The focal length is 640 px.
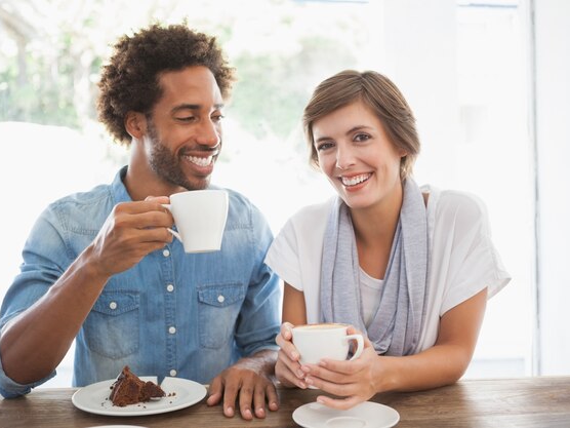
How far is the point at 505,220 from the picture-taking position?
3.71m

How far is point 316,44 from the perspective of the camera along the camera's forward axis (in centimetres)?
367

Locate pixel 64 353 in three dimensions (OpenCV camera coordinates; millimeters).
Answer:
(-500, 316, 1445)

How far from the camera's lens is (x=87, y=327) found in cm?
180

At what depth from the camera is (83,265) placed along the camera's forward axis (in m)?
1.33

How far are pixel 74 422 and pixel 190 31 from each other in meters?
1.28

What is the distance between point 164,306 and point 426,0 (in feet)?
7.74

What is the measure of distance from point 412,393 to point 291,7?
2730mm

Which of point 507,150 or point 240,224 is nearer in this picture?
point 240,224

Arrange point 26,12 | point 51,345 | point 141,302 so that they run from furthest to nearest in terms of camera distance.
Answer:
point 26,12 > point 141,302 > point 51,345

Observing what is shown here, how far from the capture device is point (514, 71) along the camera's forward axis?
3683 millimetres

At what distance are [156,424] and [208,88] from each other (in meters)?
1.04

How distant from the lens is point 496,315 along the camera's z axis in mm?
3739

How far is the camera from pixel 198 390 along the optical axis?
1362mm

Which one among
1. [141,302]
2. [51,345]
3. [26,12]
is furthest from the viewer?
[26,12]

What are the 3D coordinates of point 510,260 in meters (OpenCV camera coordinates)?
(1.30, 0.27, 3.70)

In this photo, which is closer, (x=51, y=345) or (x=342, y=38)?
(x=51, y=345)

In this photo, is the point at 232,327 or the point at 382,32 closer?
the point at 232,327

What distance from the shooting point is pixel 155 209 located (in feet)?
4.08

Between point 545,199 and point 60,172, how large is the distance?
2614 millimetres

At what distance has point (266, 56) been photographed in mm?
3628

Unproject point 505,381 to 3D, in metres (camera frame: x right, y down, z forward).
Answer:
(0.49, 0.37, 1.44)

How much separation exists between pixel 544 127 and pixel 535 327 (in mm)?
1104
